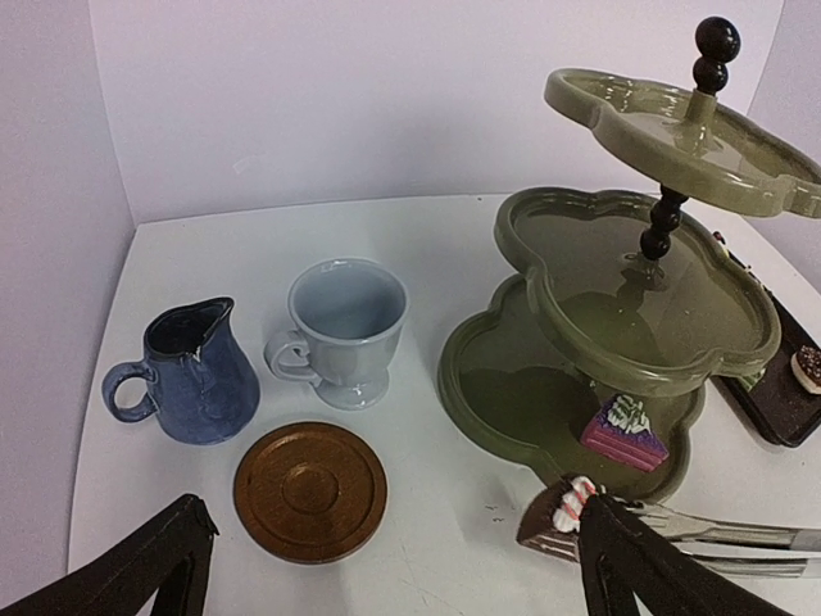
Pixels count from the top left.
(1) how far is the pink cake seen at x=620, y=433 in front of gripper along the direction its pointing
A) 25.7 cm B) 17.1 cm C) 38.4 cm
Solution: B
(2) What distance along the pointing axis separates the jaws from the brown saucer seen at x=309, y=484?
A) 14.5 cm B) 25.7 cm C) 8.2 cm
Solution: A
(3) Estimate the left/right move needed to align the gripper with the pink cake seen at x=620, y=433.
A) left by 17.6 cm B) right by 17.6 cm
Solution: B
(4) Tell me the sideways distance I'd have to cover to line up with the brown saucer seen at x=309, y=484.
A) left by 6.4 cm B) right by 6.4 cm
Solution: A
